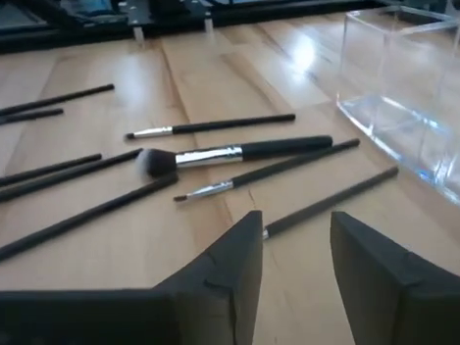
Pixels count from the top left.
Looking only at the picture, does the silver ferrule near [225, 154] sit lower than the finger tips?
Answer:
No.
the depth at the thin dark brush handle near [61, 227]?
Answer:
Its depth is about 181 mm.
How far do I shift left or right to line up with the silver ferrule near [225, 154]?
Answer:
Best guess: 42 mm left.
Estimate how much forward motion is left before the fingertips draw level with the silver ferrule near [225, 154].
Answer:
The silver ferrule near [225, 154]: 117 mm.
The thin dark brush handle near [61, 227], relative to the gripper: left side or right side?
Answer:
From what I can see, left.
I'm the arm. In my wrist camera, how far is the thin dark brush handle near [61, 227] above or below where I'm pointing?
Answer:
That's 39 mm down, gripper frame.
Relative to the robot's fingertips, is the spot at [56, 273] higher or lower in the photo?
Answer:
In the photo, the spot at [56, 273] appears lower than the robot's fingertips.
